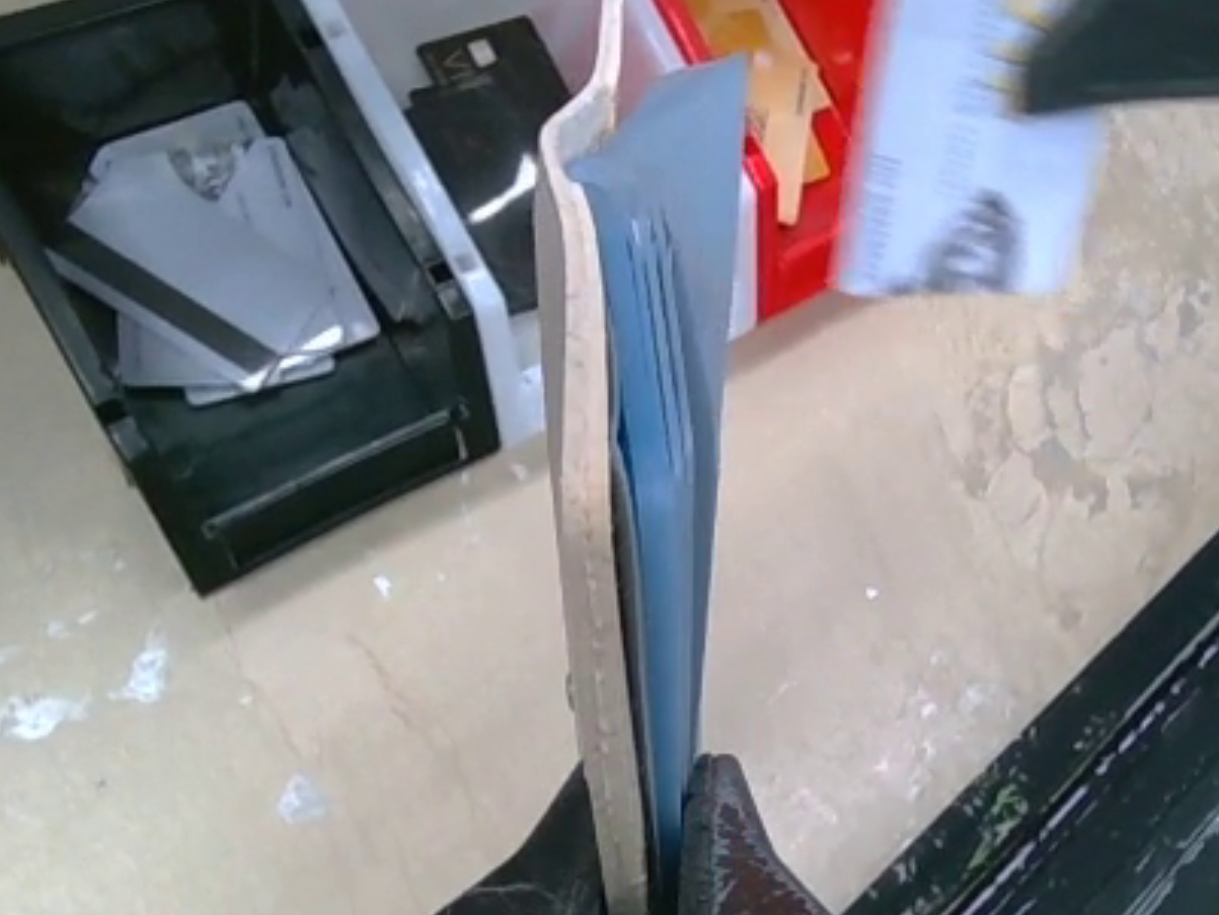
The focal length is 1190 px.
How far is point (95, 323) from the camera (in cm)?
41.7
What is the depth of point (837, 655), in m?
0.521
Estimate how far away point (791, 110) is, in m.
0.542
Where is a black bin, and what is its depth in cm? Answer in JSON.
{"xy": [25, 89], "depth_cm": 37.9}
